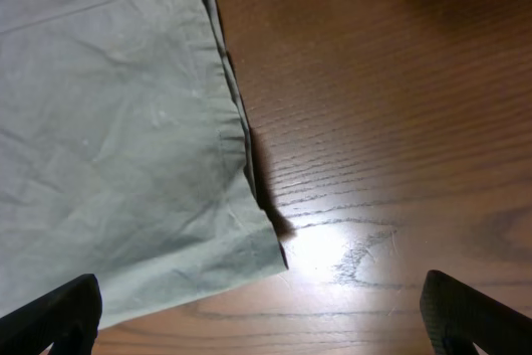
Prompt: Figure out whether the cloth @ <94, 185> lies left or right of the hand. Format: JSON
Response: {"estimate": "left"}

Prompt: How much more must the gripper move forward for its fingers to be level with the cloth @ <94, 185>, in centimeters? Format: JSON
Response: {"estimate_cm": 16.7}

